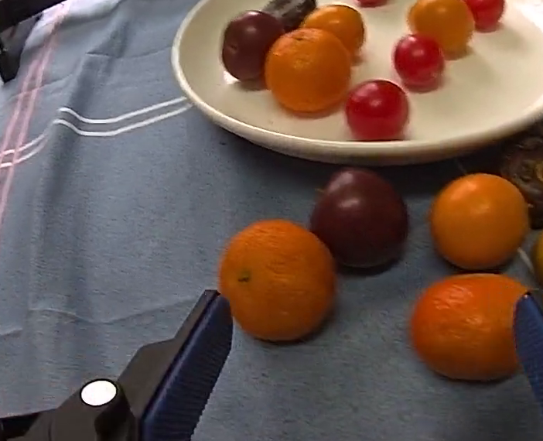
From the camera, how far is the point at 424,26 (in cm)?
24.5

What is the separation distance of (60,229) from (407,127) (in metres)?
0.19

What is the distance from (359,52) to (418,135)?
86 millimetres

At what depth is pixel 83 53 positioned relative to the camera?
1.191 feet

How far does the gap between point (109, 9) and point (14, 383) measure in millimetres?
361

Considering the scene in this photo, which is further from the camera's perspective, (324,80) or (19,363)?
(324,80)

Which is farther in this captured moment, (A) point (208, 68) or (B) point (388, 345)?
(A) point (208, 68)

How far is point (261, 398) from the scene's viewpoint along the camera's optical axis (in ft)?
0.55

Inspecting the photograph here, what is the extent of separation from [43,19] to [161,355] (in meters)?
0.50

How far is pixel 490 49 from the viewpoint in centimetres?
25.6

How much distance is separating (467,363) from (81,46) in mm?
389

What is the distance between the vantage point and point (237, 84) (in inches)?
10.88

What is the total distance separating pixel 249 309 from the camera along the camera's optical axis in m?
0.17

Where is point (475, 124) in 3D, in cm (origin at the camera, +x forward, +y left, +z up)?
(21.9, -10.1, 4.8)

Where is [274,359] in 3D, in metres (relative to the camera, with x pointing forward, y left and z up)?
(0.175, 0.000, -0.052)

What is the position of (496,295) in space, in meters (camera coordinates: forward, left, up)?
(0.136, -0.070, -0.025)

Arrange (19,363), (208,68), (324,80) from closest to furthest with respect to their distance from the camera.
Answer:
(19,363), (324,80), (208,68)

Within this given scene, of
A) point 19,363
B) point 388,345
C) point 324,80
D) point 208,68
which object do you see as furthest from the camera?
point 208,68

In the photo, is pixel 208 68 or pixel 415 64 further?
pixel 208 68

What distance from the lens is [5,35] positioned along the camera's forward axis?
0.40 meters

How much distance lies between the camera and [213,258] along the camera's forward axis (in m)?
0.21

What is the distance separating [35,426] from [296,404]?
0.10m

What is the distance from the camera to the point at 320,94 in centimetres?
23.2
